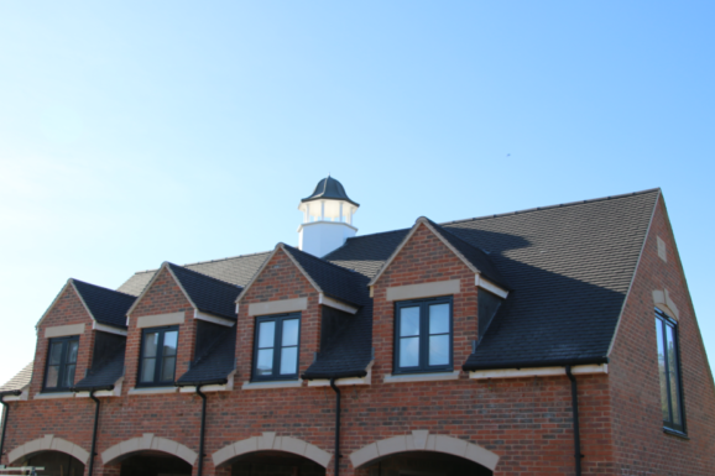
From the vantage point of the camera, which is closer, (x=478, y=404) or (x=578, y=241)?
(x=478, y=404)

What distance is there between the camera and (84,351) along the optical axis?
21.0 m

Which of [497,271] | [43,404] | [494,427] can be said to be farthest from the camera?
[43,404]

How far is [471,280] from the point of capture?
584 inches

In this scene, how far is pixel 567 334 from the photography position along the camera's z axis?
13.7m

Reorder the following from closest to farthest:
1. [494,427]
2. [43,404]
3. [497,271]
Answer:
[494,427], [497,271], [43,404]

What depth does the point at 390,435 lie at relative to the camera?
14682 mm

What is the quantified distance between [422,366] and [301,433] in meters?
3.25

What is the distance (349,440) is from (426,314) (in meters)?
3.13

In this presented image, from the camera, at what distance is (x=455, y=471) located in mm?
17774

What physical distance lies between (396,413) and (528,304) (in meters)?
3.68

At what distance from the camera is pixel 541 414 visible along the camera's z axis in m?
13.0

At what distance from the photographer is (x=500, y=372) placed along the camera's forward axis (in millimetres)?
13513

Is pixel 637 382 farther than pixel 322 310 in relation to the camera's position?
No

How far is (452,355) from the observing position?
1460 cm

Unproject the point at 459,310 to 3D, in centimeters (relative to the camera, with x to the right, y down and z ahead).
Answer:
(212, 152, 1481)

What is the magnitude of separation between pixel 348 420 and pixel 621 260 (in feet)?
22.5

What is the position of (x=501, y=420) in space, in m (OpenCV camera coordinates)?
(2.71, 3.44, 13.42)

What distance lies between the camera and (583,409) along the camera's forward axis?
1265 cm

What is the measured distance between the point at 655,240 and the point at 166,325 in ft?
42.1

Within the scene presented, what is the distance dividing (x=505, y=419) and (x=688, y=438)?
6204mm

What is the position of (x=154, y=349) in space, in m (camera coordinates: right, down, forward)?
(-5.60, 3.07, 19.62)

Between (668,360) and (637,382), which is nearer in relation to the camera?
(637,382)
